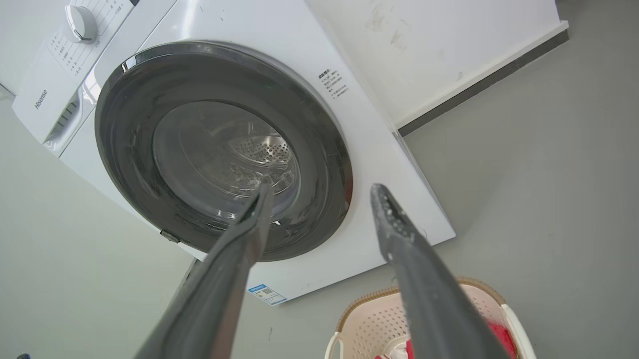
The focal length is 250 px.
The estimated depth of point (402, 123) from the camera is 1096mm.
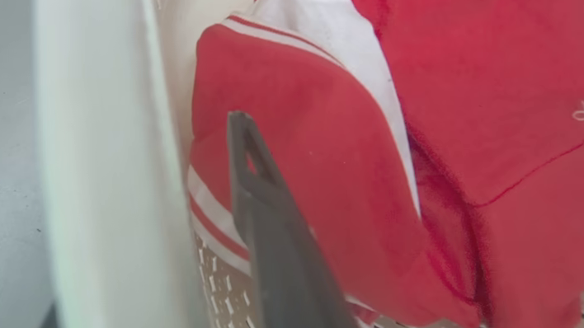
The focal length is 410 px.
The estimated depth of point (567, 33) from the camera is 217mm.
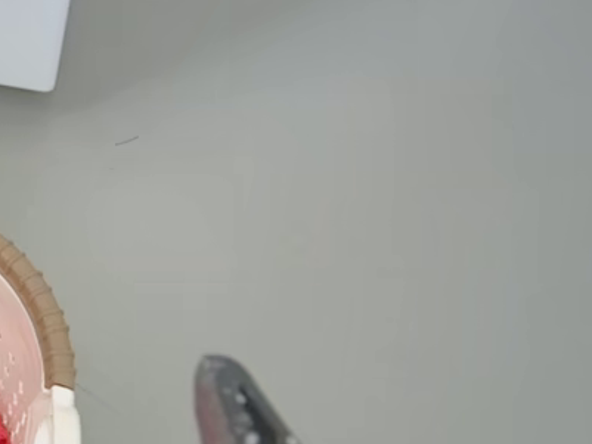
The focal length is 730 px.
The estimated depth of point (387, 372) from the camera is 500mm.
